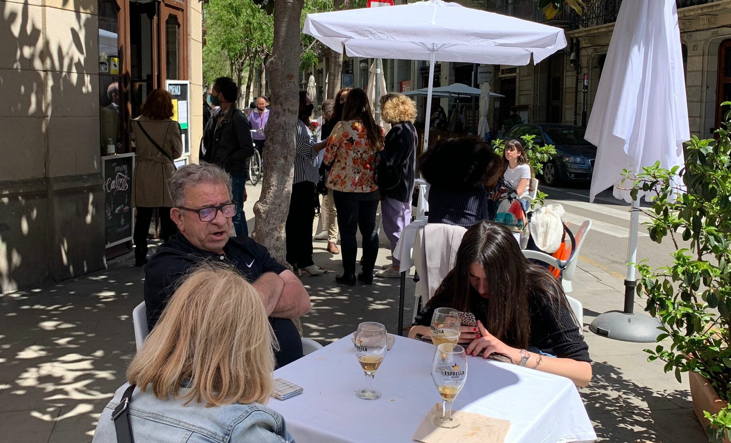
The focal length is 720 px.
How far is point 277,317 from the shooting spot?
3137 mm

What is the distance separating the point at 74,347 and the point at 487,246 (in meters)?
3.42

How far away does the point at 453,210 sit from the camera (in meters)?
4.97

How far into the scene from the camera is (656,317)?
19.6 feet

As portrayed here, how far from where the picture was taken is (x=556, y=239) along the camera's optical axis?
5.17m

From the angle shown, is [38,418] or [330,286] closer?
[38,418]

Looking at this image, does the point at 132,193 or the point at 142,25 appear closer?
the point at 132,193

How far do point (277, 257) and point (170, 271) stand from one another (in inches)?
68.7

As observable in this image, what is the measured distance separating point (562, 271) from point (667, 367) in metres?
1.62

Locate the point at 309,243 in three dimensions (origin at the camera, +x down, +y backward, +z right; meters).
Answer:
(0.23, -7.27, -0.57)

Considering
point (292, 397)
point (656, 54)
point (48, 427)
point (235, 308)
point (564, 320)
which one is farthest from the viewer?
point (656, 54)

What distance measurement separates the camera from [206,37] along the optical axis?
127ft

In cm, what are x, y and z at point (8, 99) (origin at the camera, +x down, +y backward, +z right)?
(-105, -617, -308)

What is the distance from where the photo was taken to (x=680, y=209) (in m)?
3.53

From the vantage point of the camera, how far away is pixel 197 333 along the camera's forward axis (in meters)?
1.63

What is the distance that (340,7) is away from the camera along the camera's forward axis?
590 inches

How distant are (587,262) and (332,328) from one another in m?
4.21

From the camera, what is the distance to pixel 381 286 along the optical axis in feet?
22.9

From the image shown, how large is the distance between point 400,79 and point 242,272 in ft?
125

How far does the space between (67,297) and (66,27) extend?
251 cm

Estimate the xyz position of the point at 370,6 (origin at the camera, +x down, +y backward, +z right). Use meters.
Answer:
(-3.27, -10.91, 0.08)

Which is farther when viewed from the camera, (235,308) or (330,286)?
(330,286)

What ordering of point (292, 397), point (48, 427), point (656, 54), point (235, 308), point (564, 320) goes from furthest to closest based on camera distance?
point (656, 54), point (48, 427), point (564, 320), point (292, 397), point (235, 308)
